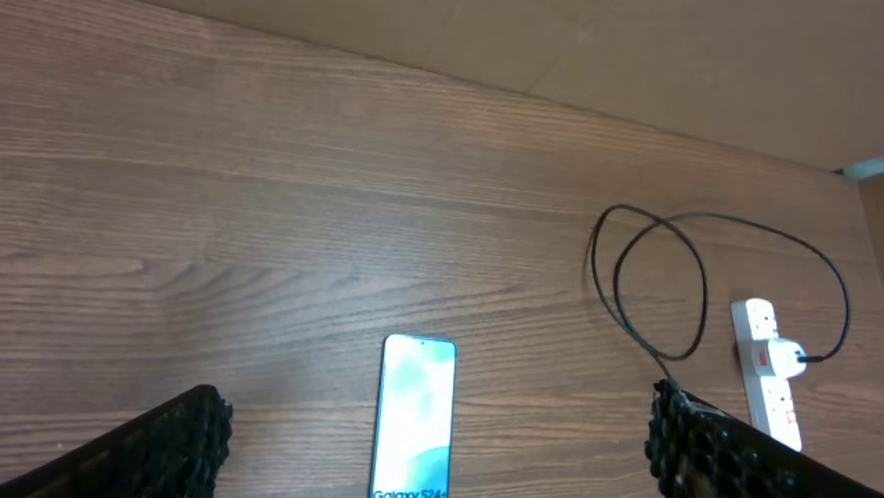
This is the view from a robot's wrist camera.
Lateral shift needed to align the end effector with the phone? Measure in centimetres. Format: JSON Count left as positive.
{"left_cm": 2.6}
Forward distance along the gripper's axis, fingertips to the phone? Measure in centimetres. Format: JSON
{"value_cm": 25.6}
